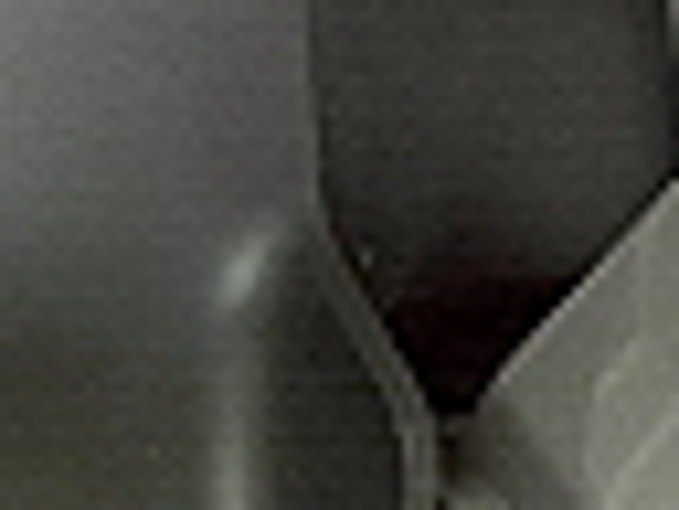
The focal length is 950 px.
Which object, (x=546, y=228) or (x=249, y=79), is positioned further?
(x=546, y=228)

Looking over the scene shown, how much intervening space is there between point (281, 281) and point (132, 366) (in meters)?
0.04

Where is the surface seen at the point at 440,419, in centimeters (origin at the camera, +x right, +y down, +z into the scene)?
(2.7, 4.4, 24.8)

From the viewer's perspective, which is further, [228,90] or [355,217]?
[355,217]

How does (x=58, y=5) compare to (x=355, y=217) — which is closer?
(x=58, y=5)

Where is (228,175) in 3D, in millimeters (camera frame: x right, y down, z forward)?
(-26, -19, 240)

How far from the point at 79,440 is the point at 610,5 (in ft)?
0.79

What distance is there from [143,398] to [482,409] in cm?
8.3

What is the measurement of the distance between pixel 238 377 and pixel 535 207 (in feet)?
0.46

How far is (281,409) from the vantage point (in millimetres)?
240

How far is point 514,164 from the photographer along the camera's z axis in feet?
1.07

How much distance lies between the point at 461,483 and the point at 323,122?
114mm

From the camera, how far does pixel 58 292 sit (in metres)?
0.22

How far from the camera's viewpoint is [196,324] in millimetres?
238

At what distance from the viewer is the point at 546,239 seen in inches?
13.21

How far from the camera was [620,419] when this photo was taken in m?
0.20

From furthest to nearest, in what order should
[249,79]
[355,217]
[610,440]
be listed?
1. [355,217]
2. [249,79]
3. [610,440]

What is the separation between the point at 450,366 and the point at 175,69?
13.3 cm

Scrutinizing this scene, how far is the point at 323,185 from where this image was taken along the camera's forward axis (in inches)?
11.23

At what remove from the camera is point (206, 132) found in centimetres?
23.7

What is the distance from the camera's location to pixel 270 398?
0.24 metres

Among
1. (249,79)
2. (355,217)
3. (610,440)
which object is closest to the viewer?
(610,440)

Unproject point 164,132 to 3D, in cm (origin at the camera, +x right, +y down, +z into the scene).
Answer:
(-4.0, -2.8, 23.1)
